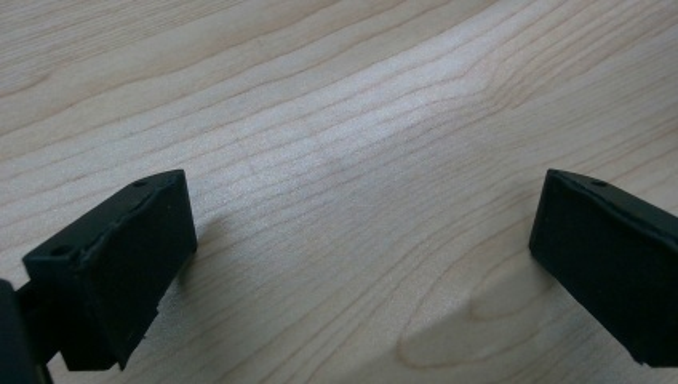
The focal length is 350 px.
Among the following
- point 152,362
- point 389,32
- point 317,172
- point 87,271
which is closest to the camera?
point 87,271

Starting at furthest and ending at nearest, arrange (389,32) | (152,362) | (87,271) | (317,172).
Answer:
(389,32), (317,172), (152,362), (87,271)

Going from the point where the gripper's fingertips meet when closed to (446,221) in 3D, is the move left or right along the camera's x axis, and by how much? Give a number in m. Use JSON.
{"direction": "right", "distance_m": 0.021}

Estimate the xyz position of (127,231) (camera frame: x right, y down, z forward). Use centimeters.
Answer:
(-3.8, 0.7, 6.3)

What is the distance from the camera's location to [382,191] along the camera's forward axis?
10.3 cm

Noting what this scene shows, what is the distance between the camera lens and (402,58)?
0.122 meters

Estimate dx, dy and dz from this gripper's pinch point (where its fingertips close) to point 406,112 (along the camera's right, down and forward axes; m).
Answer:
(0.012, -0.028, 0.002)

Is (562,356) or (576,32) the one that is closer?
(562,356)

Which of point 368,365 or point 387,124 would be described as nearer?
point 368,365

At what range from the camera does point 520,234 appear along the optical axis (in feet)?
0.322

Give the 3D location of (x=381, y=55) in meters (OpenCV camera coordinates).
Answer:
(0.015, -0.048, 0.122)

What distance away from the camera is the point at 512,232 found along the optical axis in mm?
98

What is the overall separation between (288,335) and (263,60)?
9.0cm

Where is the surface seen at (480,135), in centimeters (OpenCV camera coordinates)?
(4.5, -1.8, 11.1)

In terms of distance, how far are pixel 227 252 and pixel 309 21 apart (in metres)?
0.088

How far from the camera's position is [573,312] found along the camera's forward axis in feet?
0.295

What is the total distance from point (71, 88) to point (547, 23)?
0.562 ft

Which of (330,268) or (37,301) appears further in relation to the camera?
(330,268)

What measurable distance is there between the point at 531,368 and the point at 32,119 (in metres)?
0.162

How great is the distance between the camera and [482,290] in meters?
0.092

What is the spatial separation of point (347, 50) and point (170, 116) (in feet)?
0.210

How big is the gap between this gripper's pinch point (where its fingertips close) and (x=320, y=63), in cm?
5.1

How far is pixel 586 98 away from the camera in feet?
0.382

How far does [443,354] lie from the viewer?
86 millimetres

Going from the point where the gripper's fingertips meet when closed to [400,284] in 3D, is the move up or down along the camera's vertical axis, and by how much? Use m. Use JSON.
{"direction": "down", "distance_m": 0.022}

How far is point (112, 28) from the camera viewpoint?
12.5 cm
